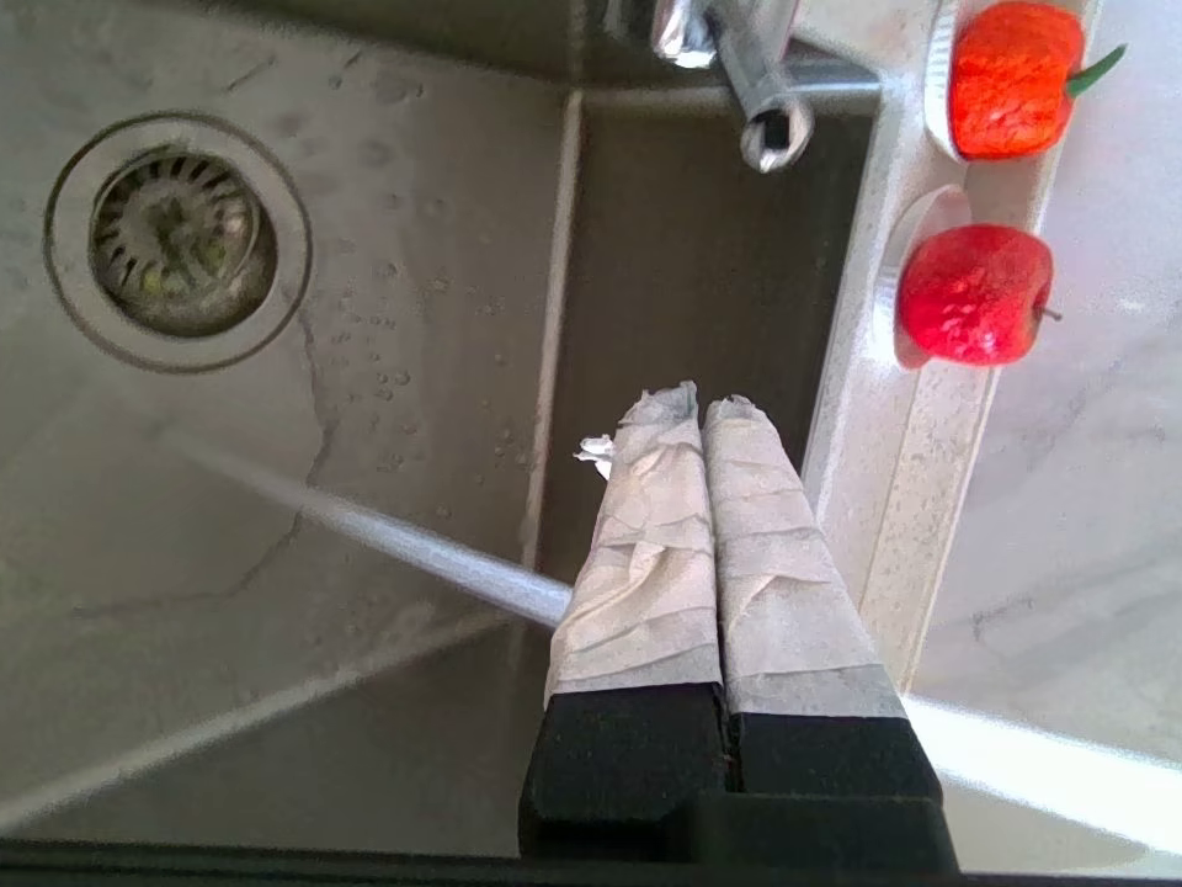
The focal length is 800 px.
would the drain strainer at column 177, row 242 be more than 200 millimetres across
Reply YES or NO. NO
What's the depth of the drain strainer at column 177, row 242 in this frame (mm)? 349 millimetres
